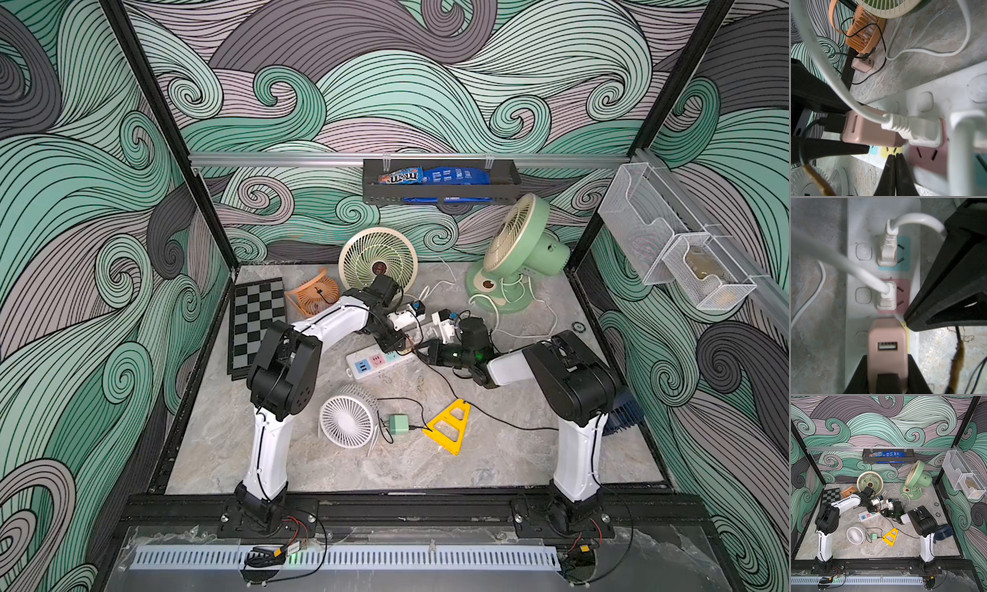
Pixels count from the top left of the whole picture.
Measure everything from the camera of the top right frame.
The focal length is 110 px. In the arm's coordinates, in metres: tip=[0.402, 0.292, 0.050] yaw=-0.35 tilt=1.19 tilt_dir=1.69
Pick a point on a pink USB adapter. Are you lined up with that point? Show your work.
Pink USB adapter: at (869, 130)
Going straight down, the gripper lands at: (904, 159)
Gap right in the image ≈ 0.005 m, ignoring height (the point only appears left of the landing spot because of the viewpoint)
Gap up in the image ≈ 0.017 m
Image right, in the arm's axes = (cos(yaw), sin(yaw)) = (cos(-0.35), sin(-0.35)) = (0.939, -0.343)
Image up, in the arm's axes = (-sin(yaw), cos(yaw)) = (0.343, 0.939)
Move = gap right × image right + gap up × image up = 0.005 × (0.939, -0.343) + 0.017 × (0.343, 0.939) = (0.011, 0.014) m
Target = tip + move = (0.402, 0.292) + (0.011, 0.014) = (0.413, 0.306) m
Distance to move = √(0.011² + 0.014²) = 0.018 m
Lined up (within 0.02 m)? 0.018 < 0.02, so yes
